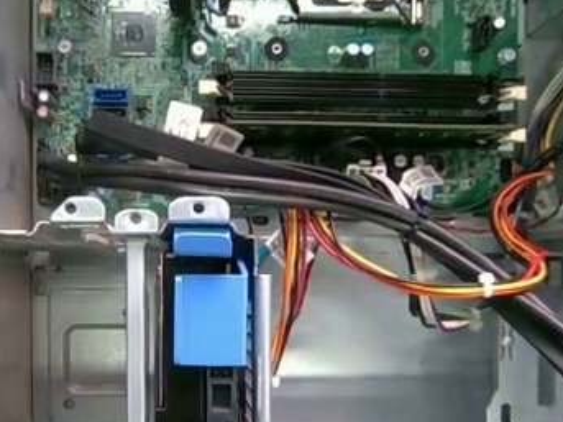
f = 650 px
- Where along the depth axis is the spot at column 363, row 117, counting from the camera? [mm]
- 334 mm
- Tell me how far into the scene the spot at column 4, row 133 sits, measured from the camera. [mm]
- 267 mm
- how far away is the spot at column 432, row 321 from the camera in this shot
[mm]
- 300 mm
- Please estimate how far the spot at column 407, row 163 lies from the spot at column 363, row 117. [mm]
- 31 mm
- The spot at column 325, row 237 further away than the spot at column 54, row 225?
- yes
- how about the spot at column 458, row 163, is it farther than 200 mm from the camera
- yes
